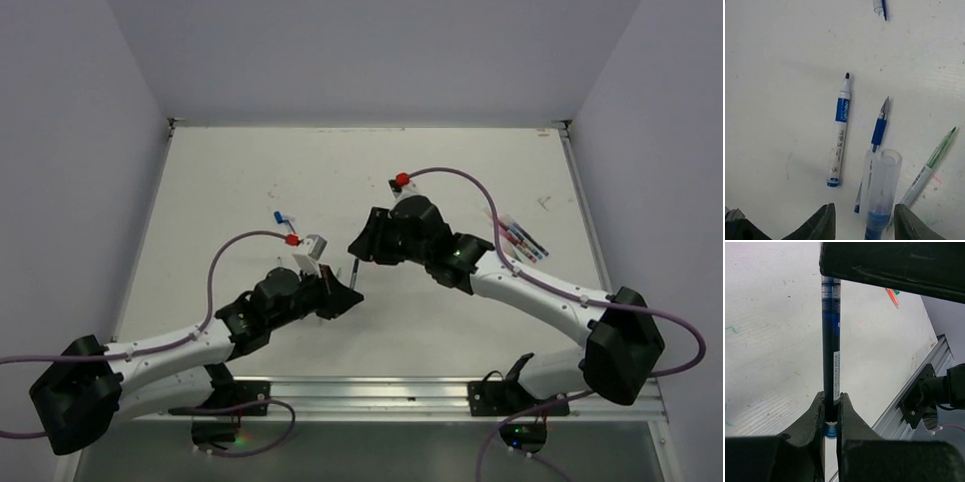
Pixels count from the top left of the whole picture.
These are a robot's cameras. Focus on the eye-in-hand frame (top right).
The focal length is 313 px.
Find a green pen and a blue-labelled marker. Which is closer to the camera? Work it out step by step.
Green pen: pixel (931, 166), depth ≈ 31.0 cm
Blue-labelled marker: pixel (838, 130), depth ≈ 37.3 cm
Comparison: 31.0 < 37.3
Answer: green pen
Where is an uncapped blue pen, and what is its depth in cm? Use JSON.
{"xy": [878, 128], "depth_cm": 34.2}
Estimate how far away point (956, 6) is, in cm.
29.3
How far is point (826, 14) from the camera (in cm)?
39.8
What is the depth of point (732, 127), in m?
0.54
